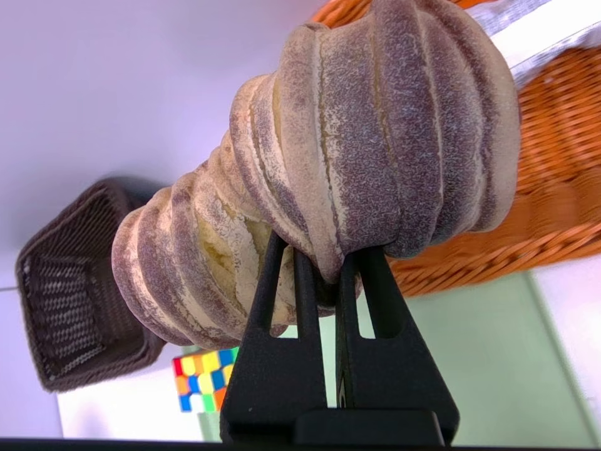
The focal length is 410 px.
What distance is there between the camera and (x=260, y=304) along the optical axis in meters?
0.087

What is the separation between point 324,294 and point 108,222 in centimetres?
45.6

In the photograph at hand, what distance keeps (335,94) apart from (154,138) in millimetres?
340

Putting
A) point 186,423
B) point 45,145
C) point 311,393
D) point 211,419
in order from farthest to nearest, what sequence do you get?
point 186,423, point 211,419, point 45,145, point 311,393

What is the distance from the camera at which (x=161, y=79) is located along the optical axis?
30.8 centimetres

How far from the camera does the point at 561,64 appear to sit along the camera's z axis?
26.8 centimetres

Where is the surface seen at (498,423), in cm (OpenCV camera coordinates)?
(14.0, 14.1, 29.2)

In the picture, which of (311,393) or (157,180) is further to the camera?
(157,180)

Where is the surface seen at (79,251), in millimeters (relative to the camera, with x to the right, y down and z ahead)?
(-317, 37, 564)

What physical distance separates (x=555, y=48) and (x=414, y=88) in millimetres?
176

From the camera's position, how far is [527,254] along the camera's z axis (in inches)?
8.15

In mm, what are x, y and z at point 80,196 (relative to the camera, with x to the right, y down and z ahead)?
(-245, -32, 439)

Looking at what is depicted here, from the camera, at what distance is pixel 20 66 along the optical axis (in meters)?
0.252

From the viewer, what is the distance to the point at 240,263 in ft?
0.361

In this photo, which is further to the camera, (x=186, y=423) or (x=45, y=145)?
(x=186, y=423)

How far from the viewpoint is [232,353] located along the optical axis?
0.401 m

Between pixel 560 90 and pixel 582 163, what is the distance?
49mm

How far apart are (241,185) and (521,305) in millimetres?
258

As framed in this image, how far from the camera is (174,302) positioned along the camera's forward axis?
4.75 inches

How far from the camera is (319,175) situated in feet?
0.280

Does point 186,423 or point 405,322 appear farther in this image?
point 186,423

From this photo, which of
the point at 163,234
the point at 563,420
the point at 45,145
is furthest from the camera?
the point at 45,145

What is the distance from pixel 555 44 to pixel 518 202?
102 millimetres
